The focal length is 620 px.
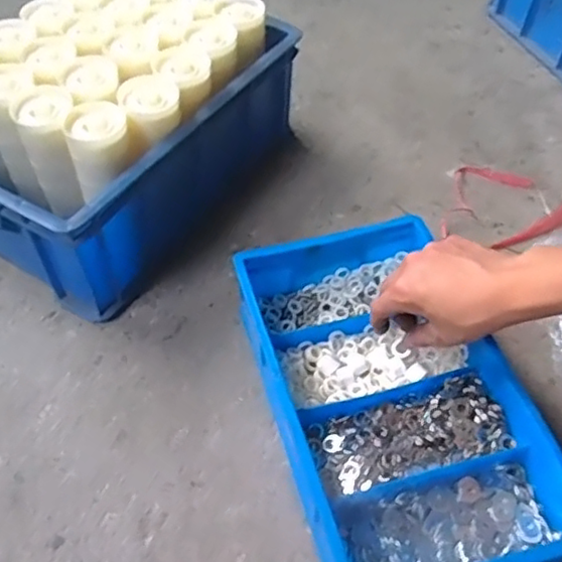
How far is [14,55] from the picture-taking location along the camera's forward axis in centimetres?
69.1

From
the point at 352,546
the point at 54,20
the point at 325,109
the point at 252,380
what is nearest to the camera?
the point at 352,546

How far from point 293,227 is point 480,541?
1.363ft

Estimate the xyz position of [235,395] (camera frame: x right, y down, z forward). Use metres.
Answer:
(-0.046, 0.115, 0.616)

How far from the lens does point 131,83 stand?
645mm

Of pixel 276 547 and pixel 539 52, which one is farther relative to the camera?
pixel 539 52

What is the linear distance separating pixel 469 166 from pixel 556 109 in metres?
0.20

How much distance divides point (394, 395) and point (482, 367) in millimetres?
82

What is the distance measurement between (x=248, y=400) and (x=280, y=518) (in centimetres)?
12.5

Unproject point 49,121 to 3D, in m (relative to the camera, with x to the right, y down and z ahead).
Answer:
(-0.227, -0.155, 0.624)

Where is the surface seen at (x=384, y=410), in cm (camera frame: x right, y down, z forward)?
(9.1, 11.5, 54.5)

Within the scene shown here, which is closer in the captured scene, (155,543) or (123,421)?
(155,543)

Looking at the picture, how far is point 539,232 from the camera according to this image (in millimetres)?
760

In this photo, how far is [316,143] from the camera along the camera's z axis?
0.88 m

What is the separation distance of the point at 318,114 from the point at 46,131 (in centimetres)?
41.5

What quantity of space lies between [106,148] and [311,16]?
0.60 metres

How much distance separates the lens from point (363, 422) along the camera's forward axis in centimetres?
54.3

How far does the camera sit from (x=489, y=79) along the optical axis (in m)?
0.96

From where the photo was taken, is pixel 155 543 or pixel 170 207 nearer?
pixel 155 543

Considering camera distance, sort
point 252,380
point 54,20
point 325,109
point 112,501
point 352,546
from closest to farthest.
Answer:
point 352,546, point 112,501, point 252,380, point 54,20, point 325,109

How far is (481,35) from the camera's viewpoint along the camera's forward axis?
1.04 meters

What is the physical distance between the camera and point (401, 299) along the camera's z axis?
518mm

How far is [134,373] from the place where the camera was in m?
0.63
